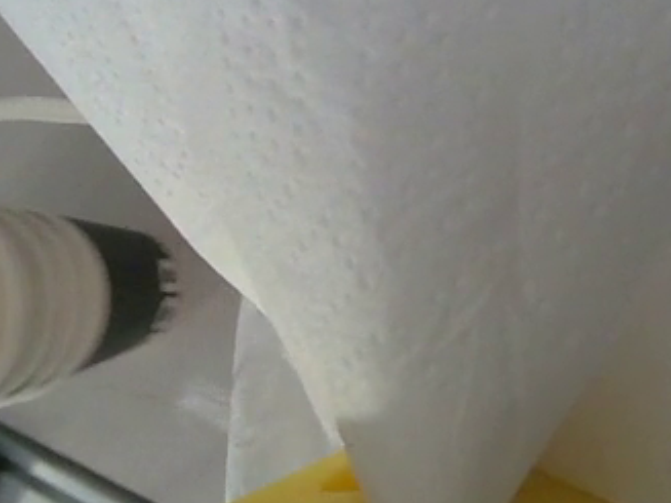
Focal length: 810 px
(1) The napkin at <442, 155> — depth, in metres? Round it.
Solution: 0.06 metres
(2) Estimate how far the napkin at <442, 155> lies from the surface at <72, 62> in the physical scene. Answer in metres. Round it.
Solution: 0.04 metres
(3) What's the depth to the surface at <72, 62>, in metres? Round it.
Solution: 0.08 metres
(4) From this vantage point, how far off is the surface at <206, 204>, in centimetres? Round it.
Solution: 8 centimetres
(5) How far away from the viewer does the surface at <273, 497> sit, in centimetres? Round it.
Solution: 8 centimetres
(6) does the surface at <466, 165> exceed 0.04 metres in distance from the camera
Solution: yes
